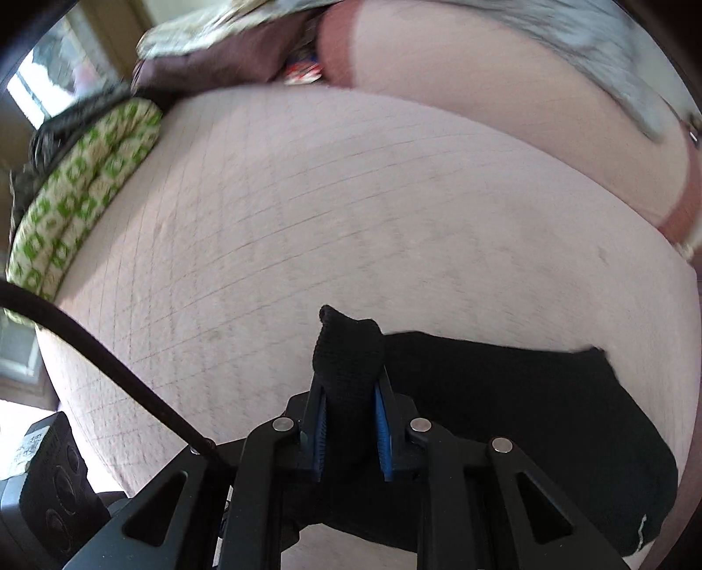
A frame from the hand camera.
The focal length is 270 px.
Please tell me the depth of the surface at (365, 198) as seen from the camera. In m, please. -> About 0.245 m
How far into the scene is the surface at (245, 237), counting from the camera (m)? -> About 0.241 m
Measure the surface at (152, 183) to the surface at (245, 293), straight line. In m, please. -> About 0.292 m
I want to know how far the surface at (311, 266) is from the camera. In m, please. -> About 0.221 m
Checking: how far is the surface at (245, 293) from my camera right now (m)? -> About 0.218 m
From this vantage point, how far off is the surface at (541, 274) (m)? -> About 0.197 m
